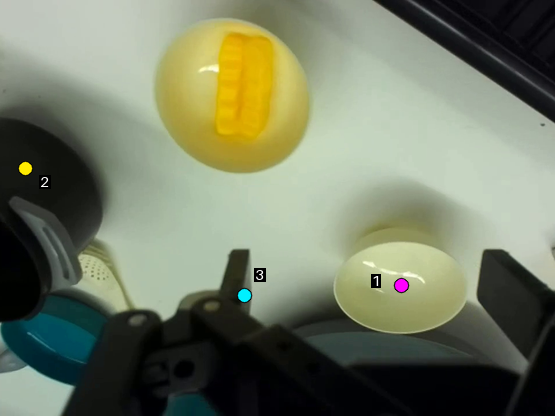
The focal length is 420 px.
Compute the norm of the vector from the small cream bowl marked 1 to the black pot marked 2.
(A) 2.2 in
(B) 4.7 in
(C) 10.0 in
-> (C)
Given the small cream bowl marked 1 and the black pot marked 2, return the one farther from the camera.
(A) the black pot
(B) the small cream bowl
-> (B)
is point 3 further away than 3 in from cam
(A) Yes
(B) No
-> (A)
